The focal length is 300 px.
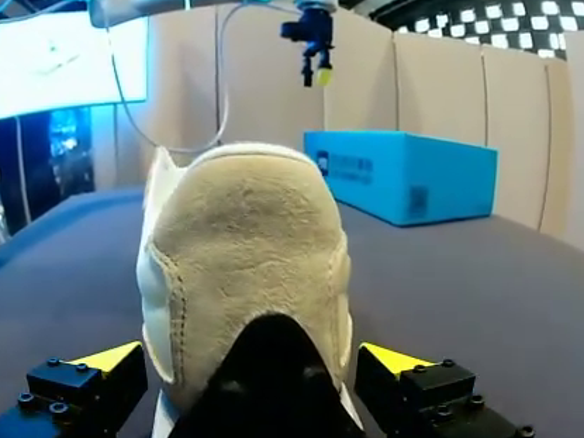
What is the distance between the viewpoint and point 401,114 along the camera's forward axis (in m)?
2.247

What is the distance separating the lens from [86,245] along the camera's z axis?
0.329 meters

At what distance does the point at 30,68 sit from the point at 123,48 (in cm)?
60.3

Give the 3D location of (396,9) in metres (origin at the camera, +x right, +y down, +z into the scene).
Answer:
(2.251, -4.238, 4.639)

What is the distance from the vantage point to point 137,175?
1764 millimetres

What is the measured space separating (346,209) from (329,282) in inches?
18.61

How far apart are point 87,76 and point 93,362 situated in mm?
1894

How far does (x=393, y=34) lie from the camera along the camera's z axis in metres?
2.063

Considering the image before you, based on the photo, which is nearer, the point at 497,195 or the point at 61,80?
the point at 61,80

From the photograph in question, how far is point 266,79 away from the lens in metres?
1.747

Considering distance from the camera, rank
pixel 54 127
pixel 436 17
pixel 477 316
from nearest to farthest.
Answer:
pixel 477 316, pixel 54 127, pixel 436 17

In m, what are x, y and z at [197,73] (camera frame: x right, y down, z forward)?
(-0.576, -0.952, 1.686)

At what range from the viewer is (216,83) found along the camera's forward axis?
1.721 m

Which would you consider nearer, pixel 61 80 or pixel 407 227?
pixel 407 227

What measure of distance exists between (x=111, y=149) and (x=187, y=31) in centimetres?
94.7

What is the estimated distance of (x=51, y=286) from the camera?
21.8 cm

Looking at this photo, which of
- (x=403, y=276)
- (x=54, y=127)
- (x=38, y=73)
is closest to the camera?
(x=403, y=276)

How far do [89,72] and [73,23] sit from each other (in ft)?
1.231

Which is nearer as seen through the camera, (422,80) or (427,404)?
(427,404)

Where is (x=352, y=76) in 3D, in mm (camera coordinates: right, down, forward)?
(445, -992, 1881)

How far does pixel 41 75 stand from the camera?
1090mm

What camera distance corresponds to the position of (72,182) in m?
1.677

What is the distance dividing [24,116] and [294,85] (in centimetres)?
168.4
